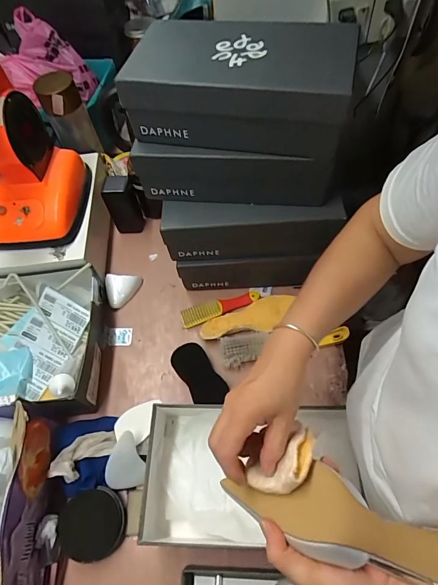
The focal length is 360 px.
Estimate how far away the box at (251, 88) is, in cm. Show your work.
Edge pixels: (115, 77), (352, 96)
Real size across the view ≈ 33.1 cm
Apparent size = √((352 - 115)² + (96 - 77)²) = 238 px
Depth = focal length · real size / apparent size = 360 · 33.1 / 238 = 50.1 cm
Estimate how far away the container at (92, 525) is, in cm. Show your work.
Edge pixels: (91, 489), (91, 563)
Real size across the view ≈ 10.8 cm
Apparent size = 563 - 489 = 74 px
Depth = focal length · real size / apparent size = 360 · 10.8 / 74 = 52.5 cm
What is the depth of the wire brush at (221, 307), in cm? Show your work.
Edge pixels: (181, 320), (260, 294)
Real size across the view ≈ 16.3 cm
Apparent size = √((260 - 181)² + (320 - 294)²) = 83 px
Depth = focal length · real size / apparent size = 360 · 16.3 / 83 = 70.7 cm
